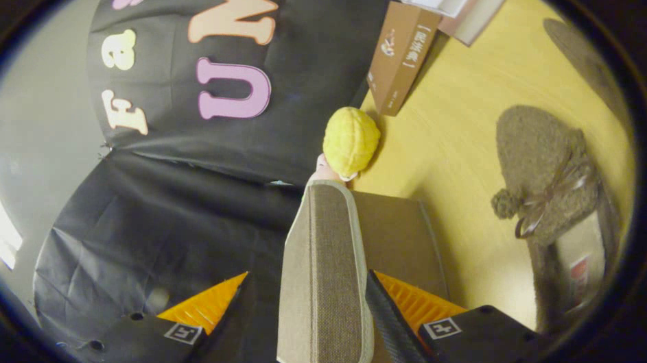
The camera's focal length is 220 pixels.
**distance from camera to pixel [478, 92]? (in mm) No need to be exact. Spell it out.**
two hundred thirty-eight millimetres

**distance from camera to pixel [247, 38]? (in mm) No need to be exact. Spell it out.**
five hundred ninety-seven millimetres

**distance from camera to pixel [383, 181]? (in mm) No need to be exact. Spell it out.**
four hundred seventy-six millimetres

